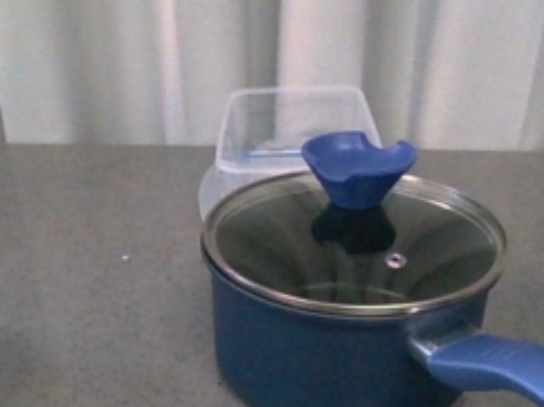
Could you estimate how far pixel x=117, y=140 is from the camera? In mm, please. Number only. 816
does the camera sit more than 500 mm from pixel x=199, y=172 Yes.
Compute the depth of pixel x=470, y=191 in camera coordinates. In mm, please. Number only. 669
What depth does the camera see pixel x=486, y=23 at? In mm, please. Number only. 720
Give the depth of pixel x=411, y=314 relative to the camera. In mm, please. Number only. 320
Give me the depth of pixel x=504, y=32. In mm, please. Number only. 720
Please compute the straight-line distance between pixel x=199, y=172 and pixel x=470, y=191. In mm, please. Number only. 262
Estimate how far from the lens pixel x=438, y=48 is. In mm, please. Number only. 745
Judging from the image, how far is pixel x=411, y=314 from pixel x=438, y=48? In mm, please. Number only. 485
